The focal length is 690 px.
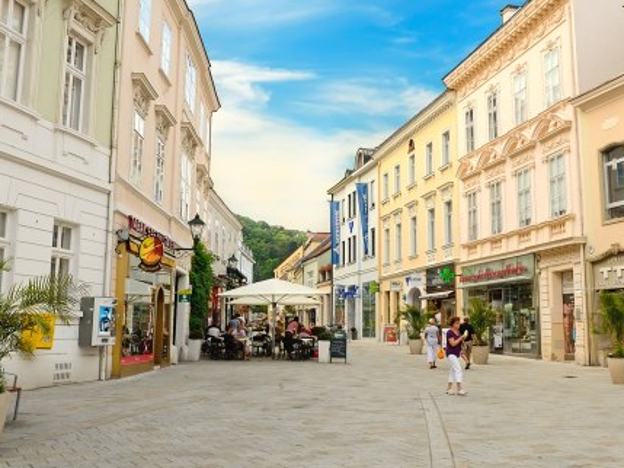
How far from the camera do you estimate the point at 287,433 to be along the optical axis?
9091 mm

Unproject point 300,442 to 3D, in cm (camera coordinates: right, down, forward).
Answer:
(-13, 250, 843)

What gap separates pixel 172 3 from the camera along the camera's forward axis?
76.9ft

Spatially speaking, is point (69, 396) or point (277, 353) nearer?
point (69, 396)

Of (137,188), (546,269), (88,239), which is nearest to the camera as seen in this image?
(88,239)

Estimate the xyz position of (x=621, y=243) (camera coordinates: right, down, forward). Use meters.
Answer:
(9.47, 0.29, 20.63)

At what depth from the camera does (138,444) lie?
328 inches

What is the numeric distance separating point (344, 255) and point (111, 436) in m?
46.5

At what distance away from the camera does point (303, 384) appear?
16465 mm

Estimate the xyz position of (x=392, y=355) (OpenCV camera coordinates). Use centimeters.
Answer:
(343, 517, 2956)

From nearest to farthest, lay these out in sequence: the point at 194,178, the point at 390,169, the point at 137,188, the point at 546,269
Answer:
the point at 137,188
the point at 546,269
the point at 194,178
the point at 390,169

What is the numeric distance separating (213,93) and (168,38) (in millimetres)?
11813

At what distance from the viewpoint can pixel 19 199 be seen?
44.6 ft

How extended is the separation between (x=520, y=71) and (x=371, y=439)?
72.9ft

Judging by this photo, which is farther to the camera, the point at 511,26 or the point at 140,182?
the point at 511,26

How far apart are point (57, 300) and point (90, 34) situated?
9.66 meters

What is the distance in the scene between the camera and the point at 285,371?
20.8 metres

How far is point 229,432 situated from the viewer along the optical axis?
9.21 meters

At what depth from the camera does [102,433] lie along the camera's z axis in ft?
29.6

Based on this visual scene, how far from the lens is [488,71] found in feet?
100

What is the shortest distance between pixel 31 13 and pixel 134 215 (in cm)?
635

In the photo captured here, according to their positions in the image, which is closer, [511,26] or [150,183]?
[150,183]

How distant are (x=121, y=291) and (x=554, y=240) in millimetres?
14877
